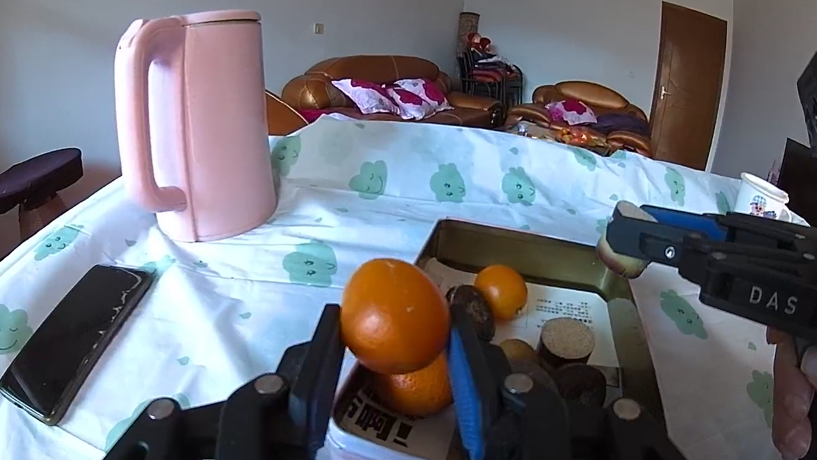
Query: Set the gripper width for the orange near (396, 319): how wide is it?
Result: 1.3 inches wide.
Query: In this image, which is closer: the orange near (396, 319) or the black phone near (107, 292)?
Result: The orange, by the look of it.
